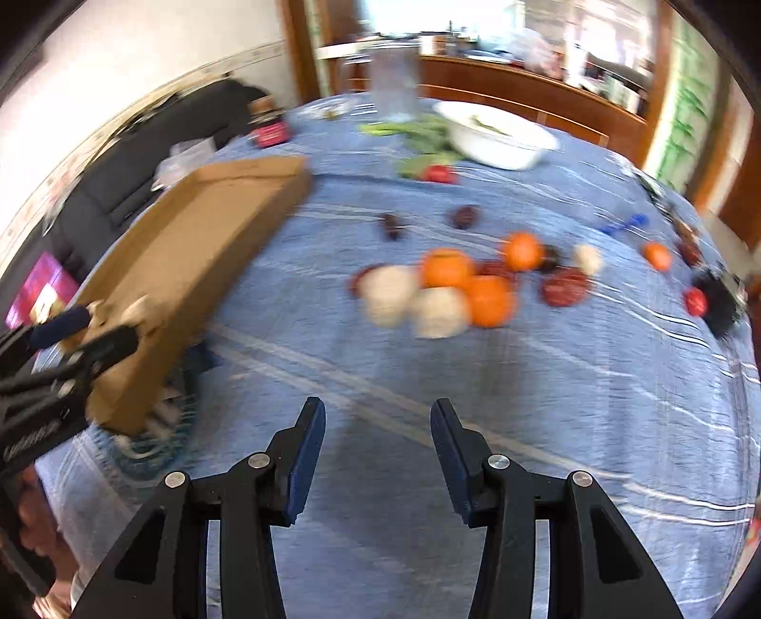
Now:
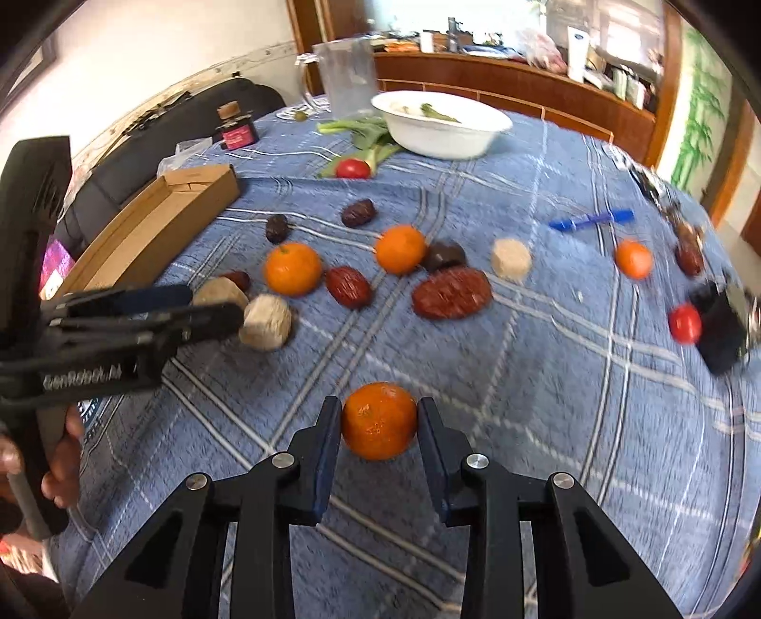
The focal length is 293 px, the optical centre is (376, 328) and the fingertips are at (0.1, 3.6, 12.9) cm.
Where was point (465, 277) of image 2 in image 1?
[576, 275]
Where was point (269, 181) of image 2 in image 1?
[341, 179]
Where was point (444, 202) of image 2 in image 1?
[526, 210]
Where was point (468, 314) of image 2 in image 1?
[579, 301]
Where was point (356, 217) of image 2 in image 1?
[468, 221]
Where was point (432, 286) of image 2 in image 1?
[553, 282]
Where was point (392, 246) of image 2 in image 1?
[522, 249]
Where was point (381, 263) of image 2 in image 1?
[509, 263]
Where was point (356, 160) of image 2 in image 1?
[442, 166]
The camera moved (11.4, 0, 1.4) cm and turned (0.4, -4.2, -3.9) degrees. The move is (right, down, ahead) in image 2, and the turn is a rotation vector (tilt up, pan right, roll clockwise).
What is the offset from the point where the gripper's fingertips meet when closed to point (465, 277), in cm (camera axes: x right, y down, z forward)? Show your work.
Same point in image 1: (576, 275)
Lens distortion: too large to triangulate
Depth by eye ≈ 14.8 cm
Right of the camera ≈ 4.7 cm
Down from the camera ≈ -2.7 cm
From the fingertips = (right, down, depth) − fingertips = (4.7, -2.7, 14.8) − (0.1, 3.6, 12.9) = (4.6, -6.3, 1.9) cm
Between the fingers? no
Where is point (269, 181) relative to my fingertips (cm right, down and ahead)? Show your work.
Same point in image 1: (341, 179)
Lens distortion: too large to triangulate
Depth by eye ≈ 26.8 cm
Right of the camera ≈ -11.3 cm
Down from the camera ≈ -15.6 cm
From the fingertips = (right, down, depth) − fingertips = (-11.3, -15.6, 26.8) − (0.1, 3.6, 12.9) = (-11.4, -19.2, 13.9) cm
Between the fingers? no
